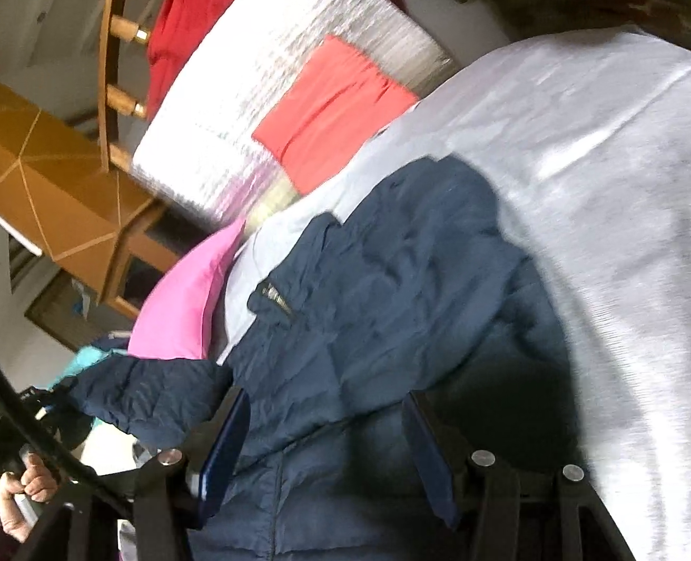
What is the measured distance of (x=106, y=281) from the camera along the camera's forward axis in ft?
3.317

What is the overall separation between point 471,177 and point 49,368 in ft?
15.144

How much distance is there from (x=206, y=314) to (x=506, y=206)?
0.621 m

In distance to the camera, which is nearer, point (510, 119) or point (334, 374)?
point (334, 374)

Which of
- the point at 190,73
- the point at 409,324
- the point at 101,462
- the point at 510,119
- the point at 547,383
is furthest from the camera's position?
the point at 190,73

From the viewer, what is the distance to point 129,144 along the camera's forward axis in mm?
1032

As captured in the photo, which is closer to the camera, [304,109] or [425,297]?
[425,297]

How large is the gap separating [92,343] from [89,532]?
1290mm

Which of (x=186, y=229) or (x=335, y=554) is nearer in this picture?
(x=335, y=554)

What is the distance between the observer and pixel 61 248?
92.5cm

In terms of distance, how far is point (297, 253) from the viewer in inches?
16.98

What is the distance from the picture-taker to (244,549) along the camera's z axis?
0.663ft

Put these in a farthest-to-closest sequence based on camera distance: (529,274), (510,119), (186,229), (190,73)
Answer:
(186,229) > (190,73) > (510,119) > (529,274)

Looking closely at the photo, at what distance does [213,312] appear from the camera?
687 mm

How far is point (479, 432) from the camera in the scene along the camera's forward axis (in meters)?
0.135

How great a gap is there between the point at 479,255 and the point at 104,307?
4.659 meters

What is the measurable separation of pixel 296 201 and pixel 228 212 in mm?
255

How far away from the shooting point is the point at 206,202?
1.084 meters

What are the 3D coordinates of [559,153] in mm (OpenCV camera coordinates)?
(180, -110, 213)

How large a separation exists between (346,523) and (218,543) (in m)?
0.195

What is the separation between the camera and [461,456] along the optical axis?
0.238ft

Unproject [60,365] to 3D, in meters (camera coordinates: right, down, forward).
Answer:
(-3.603, 0.994, 2.811)

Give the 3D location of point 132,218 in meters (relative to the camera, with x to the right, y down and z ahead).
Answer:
(-0.731, -0.235, 0.939)
